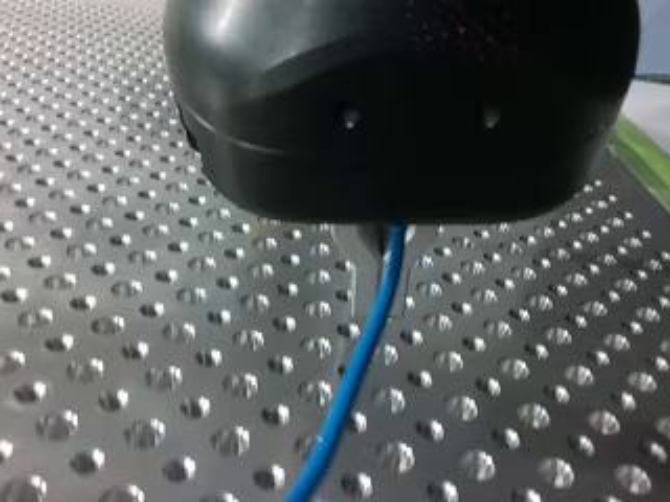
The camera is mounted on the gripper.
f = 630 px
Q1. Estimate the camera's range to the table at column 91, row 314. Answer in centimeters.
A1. about 18.6 centimetres

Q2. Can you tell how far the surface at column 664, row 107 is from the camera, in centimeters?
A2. about 55.0 centimetres

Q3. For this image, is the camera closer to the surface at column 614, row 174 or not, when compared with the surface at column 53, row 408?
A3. nope

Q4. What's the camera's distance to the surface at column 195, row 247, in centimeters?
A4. about 22.8 centimetres

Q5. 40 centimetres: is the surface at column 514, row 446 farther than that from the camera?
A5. nope

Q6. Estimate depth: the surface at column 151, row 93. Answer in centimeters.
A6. about 37.9 centimetres

